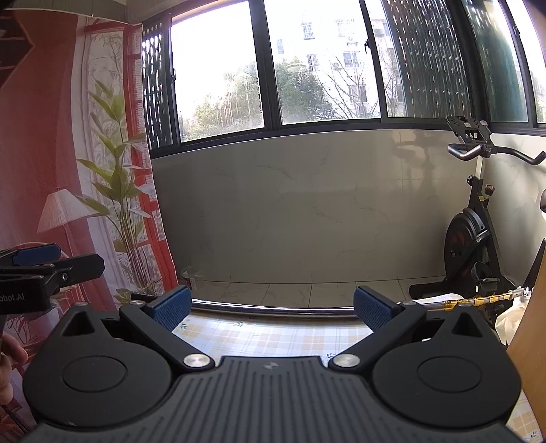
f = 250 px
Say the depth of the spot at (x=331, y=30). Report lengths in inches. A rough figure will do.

51

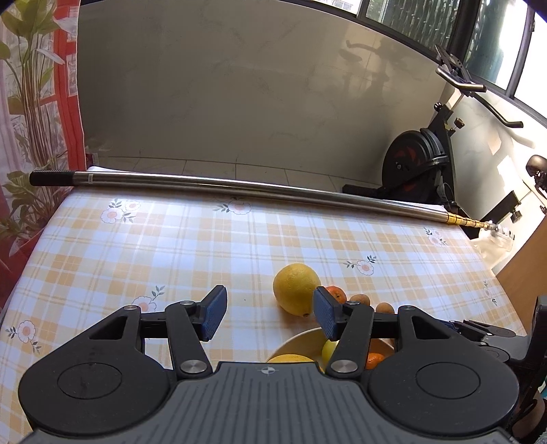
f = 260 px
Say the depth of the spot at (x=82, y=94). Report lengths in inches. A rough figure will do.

39

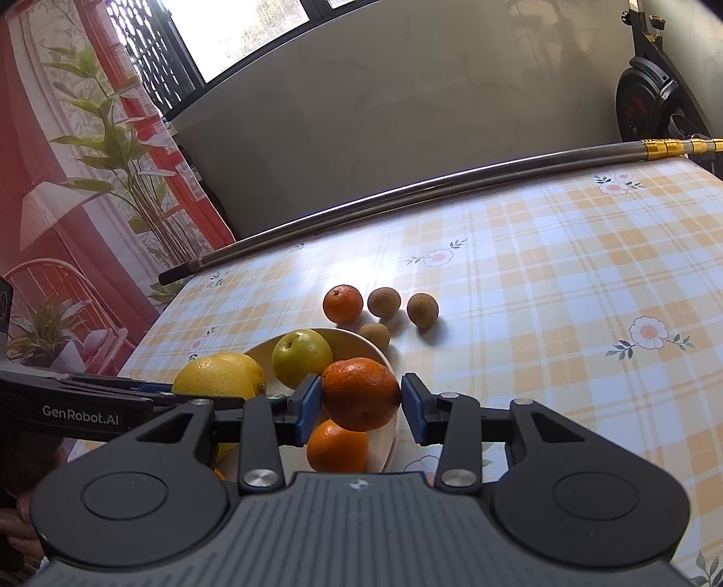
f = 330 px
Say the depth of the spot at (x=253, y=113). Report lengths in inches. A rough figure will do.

53

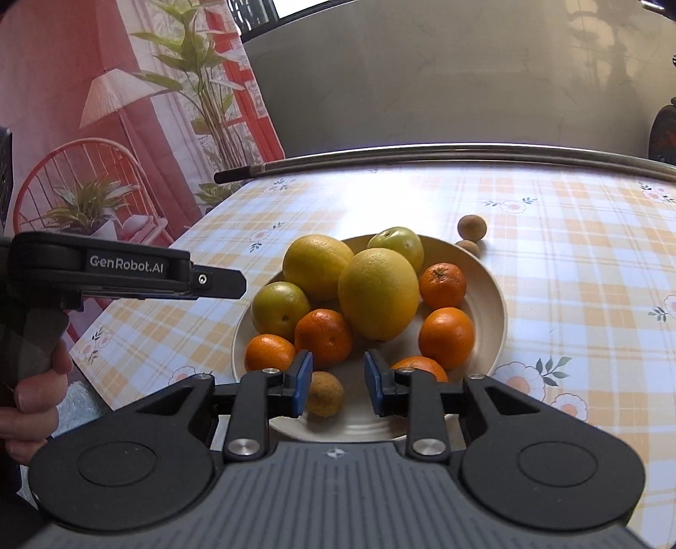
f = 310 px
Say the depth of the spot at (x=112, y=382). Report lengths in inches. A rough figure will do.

10

